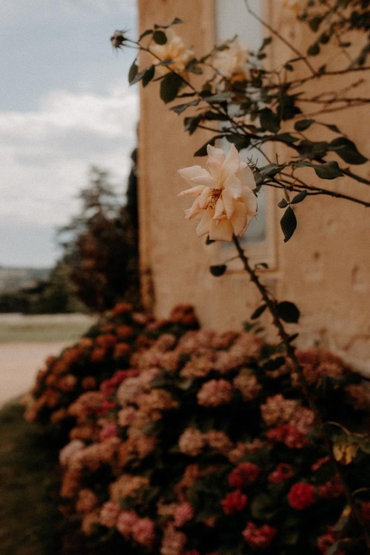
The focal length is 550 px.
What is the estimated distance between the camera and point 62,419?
4.26 m

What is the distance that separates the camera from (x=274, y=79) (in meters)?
3.33

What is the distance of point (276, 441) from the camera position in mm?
2508

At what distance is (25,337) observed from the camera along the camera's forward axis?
43.2 ft

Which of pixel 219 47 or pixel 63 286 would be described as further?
pixel 63 286

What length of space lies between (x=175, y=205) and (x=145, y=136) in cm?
96

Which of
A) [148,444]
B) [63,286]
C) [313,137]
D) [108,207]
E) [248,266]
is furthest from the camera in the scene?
[63,286]

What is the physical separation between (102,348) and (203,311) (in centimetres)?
90

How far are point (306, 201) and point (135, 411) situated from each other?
64.2 inches

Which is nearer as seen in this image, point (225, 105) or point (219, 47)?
point (225, 105)

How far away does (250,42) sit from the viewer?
3994 millimetres

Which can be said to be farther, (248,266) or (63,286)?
(63,286)

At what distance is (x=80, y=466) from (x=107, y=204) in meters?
10.0

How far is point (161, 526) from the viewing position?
2523 mm

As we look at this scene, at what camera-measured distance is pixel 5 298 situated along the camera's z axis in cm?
2098

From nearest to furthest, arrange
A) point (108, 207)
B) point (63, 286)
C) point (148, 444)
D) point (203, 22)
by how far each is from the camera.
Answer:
1. point (148, 444)
2. point (203, 22)
3. point (108, 207)
4. point (63, 286)

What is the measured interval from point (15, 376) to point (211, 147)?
7.31 m

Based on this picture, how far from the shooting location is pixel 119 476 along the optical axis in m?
3.02

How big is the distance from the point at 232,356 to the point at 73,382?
1703 millimetres

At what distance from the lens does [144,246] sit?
5660 millimetres

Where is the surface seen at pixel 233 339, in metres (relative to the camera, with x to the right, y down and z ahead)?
(0.31, 0.39, 3.50)

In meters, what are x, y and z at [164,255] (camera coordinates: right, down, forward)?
(-0.20, -0.22, 5.35)

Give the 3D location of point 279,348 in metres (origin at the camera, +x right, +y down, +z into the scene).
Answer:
(0.28, 0.21, 1.60)
